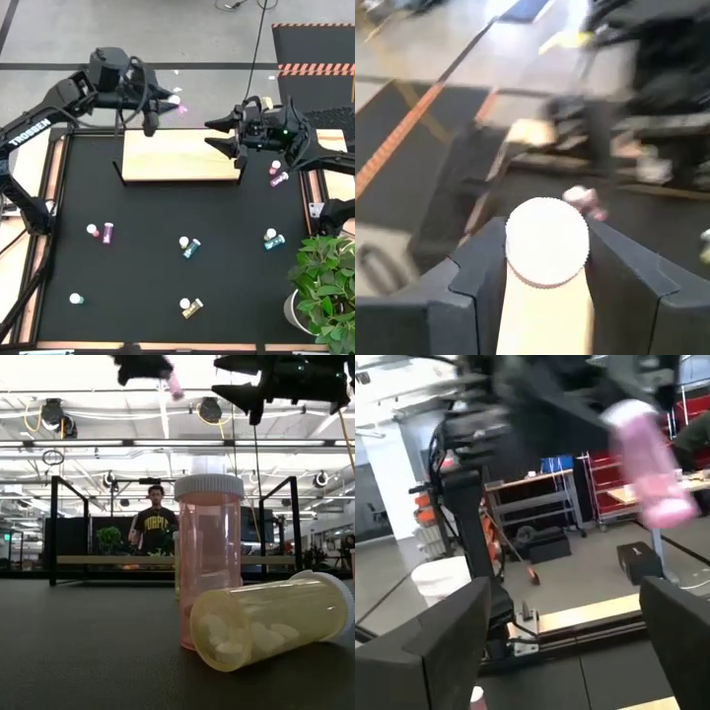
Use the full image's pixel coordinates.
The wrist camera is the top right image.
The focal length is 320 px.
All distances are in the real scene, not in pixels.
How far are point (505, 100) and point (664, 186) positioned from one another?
2044 mm

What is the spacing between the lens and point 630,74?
0.25 m

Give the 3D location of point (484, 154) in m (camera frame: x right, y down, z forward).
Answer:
(-0.178, -0.085, 1.169)

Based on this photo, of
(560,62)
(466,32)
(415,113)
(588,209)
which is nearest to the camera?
(588,209)

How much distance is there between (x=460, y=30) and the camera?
3660 mm

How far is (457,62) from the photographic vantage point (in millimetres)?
3062

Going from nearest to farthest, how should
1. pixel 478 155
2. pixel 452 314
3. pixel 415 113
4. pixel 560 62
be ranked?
pixel 452 314 < pixel 478 155 < pixel 415 113 < pixel 560 62

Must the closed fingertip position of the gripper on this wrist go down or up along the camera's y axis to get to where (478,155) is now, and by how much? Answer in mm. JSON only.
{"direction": "up", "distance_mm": 101}

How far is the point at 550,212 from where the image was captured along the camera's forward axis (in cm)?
9.6

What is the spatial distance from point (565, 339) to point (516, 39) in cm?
349.6

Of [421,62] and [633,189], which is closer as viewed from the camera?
[633,189]

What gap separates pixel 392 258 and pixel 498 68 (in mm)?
2040

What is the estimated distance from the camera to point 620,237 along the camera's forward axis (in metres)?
0.09

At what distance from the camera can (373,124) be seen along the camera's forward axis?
2330mm

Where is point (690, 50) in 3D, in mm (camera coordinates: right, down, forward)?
(112, -91, 232)

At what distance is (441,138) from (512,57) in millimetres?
1351

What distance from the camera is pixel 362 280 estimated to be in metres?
1.43

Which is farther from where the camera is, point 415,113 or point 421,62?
point 421,62

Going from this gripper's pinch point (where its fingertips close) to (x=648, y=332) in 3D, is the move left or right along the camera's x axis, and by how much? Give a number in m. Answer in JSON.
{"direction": "right", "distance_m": 0.019}

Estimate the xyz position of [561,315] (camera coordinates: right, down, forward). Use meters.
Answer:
(0.039, 0.189, 0.434)

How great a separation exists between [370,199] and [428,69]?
1643 millimetres

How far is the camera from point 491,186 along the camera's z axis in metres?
0.64

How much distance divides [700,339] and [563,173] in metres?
0.64

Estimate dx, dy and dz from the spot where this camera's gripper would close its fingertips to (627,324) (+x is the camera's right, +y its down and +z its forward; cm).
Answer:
(1.7, 1.4, -3.5)

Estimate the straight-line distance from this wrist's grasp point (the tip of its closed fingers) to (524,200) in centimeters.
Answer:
53.1

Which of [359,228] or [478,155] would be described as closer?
[478,155]

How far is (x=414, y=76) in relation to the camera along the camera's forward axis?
2869mm
